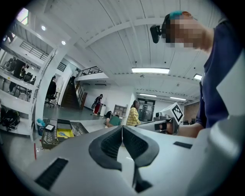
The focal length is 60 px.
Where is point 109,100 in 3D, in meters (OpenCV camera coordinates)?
(-0.865, 0.231, 3.988)

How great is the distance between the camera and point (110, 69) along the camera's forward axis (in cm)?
259.8

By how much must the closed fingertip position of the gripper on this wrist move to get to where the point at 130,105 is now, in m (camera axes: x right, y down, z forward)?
(0.522, 0.424, 3.512)

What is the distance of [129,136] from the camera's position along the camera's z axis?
0.086 meters

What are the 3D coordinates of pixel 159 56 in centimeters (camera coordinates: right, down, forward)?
(109.8, -119.9, 131.0)

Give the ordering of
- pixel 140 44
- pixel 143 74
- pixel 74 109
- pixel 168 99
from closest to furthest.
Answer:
pixel 140 44 → pixel 143 74 → pixel 74 109 → pixel 168 99

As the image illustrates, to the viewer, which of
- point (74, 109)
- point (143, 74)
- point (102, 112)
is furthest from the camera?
point (102, 112)

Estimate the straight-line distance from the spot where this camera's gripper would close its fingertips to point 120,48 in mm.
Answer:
2022

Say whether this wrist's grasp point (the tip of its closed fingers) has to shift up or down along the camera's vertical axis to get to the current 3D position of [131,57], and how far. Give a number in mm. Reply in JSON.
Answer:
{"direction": "up", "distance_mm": 1387}

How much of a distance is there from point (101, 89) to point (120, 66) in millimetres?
2863

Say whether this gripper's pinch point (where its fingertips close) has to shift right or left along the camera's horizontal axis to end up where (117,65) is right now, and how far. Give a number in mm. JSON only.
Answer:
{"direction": "left", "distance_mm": 188}

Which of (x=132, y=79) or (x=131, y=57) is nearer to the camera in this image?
(x=131, y=57)

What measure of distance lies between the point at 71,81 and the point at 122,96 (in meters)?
4.990

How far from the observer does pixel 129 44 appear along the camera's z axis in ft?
4.077

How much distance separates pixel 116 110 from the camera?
365.6cm

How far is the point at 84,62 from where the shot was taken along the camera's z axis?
17.877ft

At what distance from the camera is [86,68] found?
5.944 metres

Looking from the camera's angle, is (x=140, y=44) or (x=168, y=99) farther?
(x=168, y=99)

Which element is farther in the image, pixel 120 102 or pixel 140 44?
pixel 120 102

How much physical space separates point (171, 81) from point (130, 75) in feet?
6.381

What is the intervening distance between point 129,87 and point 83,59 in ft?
20.668

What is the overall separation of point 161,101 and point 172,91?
6.440 ft

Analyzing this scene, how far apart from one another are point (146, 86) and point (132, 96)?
3.569ft

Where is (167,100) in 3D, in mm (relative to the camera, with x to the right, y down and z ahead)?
(4042, 290, 4310)

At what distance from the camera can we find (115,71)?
2.708 m

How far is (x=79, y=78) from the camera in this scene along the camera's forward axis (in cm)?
441.7

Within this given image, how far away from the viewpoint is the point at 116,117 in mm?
2501
